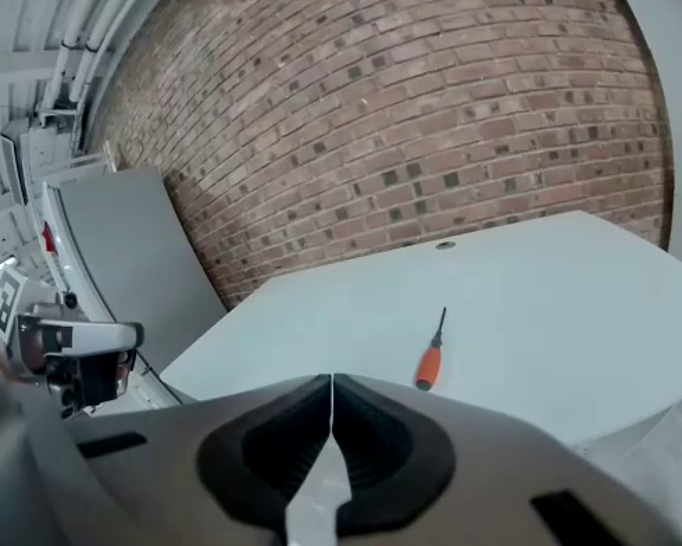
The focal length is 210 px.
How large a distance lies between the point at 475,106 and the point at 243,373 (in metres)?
0.896

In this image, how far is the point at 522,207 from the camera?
524 mm

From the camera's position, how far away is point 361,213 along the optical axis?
0.692 m

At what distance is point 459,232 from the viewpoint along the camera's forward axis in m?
0.625

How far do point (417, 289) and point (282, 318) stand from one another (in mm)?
344

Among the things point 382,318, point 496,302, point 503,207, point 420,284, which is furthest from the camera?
point 503,207

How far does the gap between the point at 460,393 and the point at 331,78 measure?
2.708 feet

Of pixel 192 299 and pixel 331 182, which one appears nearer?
pixel 331 182

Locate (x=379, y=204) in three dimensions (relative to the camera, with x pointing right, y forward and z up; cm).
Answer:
(12.8, 66.2, 22.2)

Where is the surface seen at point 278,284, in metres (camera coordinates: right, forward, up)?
(-0.251, 0.818, -0.045)

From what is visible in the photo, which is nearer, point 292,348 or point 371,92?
point 292,348

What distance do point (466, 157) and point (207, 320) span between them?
1.266 m

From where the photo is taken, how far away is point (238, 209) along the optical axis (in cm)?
82.4

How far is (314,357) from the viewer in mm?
358

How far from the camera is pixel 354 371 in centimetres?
29.5

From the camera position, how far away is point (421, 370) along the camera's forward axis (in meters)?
0.231

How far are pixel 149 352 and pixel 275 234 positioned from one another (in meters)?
0.737

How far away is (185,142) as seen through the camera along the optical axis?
0.743 m

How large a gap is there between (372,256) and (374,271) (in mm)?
127

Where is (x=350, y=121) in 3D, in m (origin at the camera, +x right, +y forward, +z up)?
(0.034, 0.567, 0.470)

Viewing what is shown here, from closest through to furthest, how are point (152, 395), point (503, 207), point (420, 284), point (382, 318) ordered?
point (382, 318)
point (420, 284)
point (503, 207)
point (152, 395)

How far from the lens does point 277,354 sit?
40.1cm

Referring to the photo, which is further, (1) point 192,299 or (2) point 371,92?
(1) point 192,299
